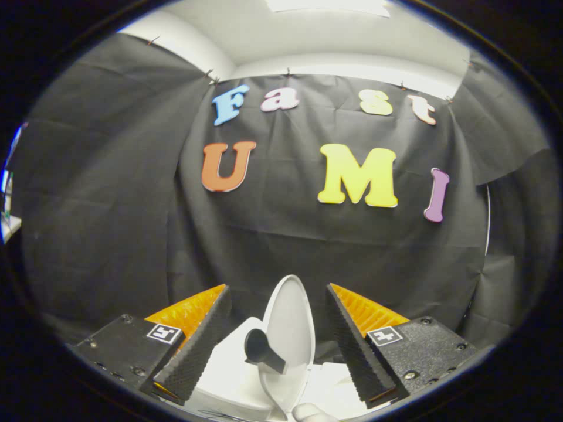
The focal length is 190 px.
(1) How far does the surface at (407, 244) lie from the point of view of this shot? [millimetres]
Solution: The depth is 771 mm.
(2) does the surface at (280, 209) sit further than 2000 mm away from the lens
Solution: no
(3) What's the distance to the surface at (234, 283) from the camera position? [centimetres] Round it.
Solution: Looks like 99 cm.
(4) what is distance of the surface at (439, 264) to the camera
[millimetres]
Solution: I'd estimate 694 mm.
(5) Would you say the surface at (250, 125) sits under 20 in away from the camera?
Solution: no
